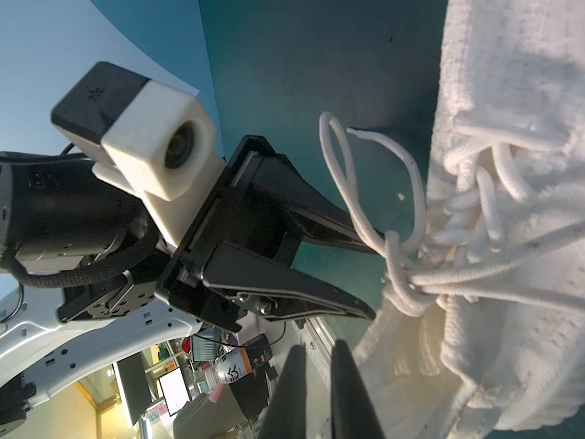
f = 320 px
**Question:** Between the spot at column 172, row 9 and the spot at column 569, row 104, which is at greater depth? Use a full sentence.
**Answer:** Looking at the spot at column 172, row 9 and the spot at column 569, row 104, the one further back is the spot at column 172, row 9.

**Question:** Would the knot near column 402, row 284 be farther from the viewpoint than the spot at column 525, row 187?
**Answer:** yes

**Question:** Need to know how much deeper the spot at column 109, row 22 is than the spot at column 486, row 376. Use a full sentence.
**Answer:** Along the depth axis, the spot at column 109, row 22 lies beyond the spot at column 486, row 376 by 392 mm.

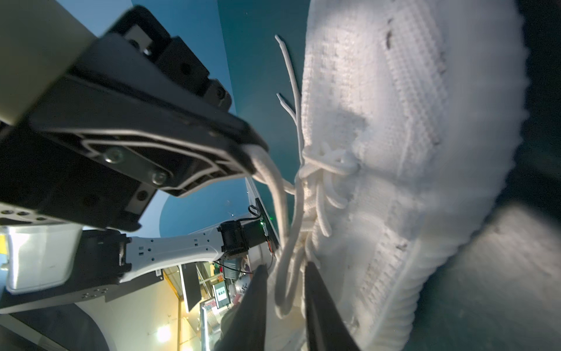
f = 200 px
**Question:** Between the knot near column 330, row 164 and the shoe near column 410, row 137, which is at greater depth? Use a full sentence.
**Answer:** Looking at the knot near column 330, row 164 and the shoe near column 410, row 137, the one further back is the knot.

**Question:** Would the spot at column 133, row 35 be farther from the viewpoint than the spot at column 397, row 158?
**Answer:** yes

